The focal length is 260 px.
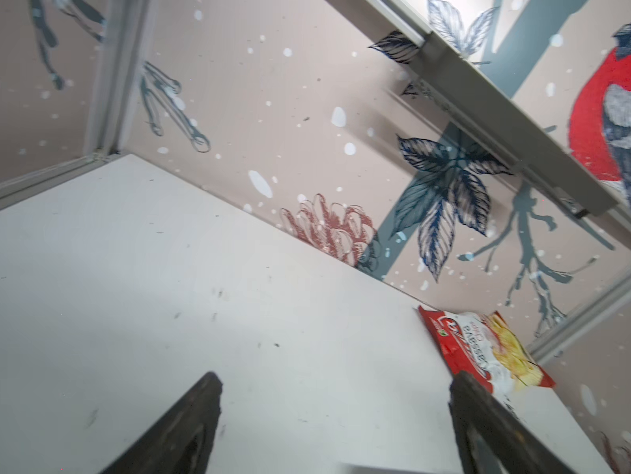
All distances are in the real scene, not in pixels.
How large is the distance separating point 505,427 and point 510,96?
61.8cm

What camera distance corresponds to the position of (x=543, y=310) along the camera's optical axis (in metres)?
0.732

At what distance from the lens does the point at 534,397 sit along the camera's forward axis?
1.949 ft

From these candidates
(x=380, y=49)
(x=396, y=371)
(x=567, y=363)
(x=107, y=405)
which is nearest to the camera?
(x=107, y=405)

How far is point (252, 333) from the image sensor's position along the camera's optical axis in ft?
1.127

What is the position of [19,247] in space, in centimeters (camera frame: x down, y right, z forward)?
(0.9, -29.2, 28.5)

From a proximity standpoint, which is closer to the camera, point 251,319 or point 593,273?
point 251,319

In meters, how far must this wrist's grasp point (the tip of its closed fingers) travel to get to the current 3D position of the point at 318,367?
0.283

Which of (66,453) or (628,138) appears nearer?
(66,453)

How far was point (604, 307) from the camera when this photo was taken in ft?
2.212

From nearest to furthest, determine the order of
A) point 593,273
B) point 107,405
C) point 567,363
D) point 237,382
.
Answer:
point 107,405
point 237,382
point 593,273
point 567,363

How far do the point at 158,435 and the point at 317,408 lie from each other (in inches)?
11.05

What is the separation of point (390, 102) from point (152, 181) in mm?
446

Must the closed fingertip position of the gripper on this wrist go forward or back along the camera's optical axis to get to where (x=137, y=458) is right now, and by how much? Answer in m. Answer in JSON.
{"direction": "back", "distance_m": 0.030}

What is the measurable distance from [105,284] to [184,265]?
0.086m

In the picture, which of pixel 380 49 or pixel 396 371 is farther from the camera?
pixel 380 49

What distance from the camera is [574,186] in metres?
0.396

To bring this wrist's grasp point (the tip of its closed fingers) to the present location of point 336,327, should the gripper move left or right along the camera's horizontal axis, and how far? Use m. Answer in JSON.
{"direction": "right", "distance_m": 0.029}

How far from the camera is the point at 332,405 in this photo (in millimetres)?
324

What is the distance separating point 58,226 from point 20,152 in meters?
0.161

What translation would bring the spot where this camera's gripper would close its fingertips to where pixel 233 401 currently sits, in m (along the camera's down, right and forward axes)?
(0.103, -0.086, 0.178)

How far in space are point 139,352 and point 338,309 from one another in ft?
0.955

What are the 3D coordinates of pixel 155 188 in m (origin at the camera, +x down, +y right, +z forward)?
(-0.075, -0.263, 0.458)

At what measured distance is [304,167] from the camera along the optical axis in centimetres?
55.5

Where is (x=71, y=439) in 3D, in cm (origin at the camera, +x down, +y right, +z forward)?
(13.4, -17.2, 20.5)

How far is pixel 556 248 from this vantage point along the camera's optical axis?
0.641 metres

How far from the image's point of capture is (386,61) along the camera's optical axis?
467 millimetres
